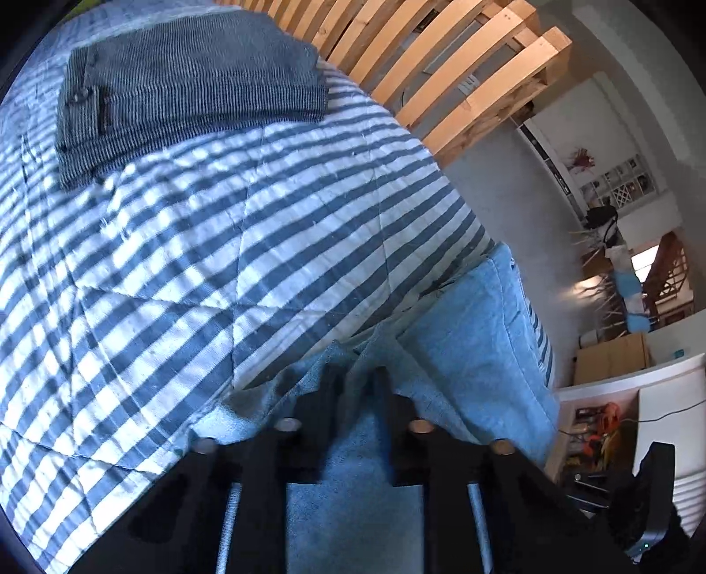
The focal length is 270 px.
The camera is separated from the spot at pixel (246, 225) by 15 centimeters.
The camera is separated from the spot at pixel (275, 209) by 16 centimeters.
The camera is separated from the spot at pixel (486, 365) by 19 centimeters.
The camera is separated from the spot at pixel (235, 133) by 16 centimeters.
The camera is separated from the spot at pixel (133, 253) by 11 centimeters.
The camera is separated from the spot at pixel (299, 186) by 18 centimeters.
